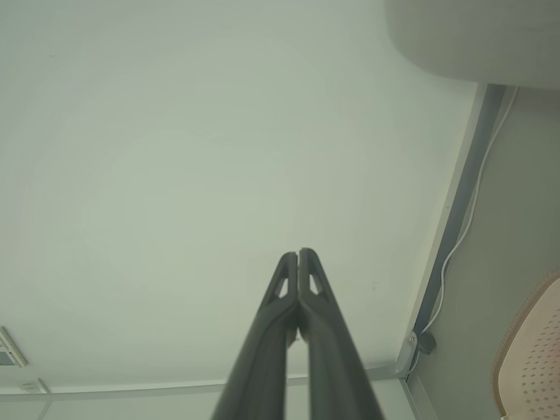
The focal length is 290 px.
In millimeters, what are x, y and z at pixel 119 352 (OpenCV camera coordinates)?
(-492, 435, 858)

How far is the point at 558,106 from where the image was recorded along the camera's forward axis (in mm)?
483

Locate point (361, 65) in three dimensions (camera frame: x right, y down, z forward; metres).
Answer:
(0.164, -0.291, 0.591)

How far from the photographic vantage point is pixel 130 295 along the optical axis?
2.546 feet

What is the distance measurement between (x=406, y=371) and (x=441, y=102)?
837 millimetres

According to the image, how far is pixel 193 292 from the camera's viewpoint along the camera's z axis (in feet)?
2.577

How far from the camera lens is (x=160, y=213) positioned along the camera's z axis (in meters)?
0.687

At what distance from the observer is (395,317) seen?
0.881 m

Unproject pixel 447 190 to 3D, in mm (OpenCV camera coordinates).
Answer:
(426, -51, 714)

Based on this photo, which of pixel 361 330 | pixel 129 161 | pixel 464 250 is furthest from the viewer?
pixel 361 330

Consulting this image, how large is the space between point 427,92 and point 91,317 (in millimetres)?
1031

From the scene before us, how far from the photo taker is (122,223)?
27.21 inches

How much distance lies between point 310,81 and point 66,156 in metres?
0.530

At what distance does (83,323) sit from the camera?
0.806m

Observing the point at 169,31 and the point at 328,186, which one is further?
the point at 328,186

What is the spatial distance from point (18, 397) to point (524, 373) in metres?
1.429

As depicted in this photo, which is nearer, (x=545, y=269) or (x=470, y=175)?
(x=545, y=269)

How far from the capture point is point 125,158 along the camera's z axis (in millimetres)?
631

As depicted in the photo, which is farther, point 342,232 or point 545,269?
point 342,232

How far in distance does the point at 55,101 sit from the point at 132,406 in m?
0.915

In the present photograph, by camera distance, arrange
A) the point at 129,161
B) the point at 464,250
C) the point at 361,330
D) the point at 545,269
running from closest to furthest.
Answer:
1. the point at 545,269
2. the point at 129,161
3. the point at 464,250
4. the point at 361,330

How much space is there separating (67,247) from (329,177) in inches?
25.76

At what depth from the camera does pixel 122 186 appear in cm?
65.6
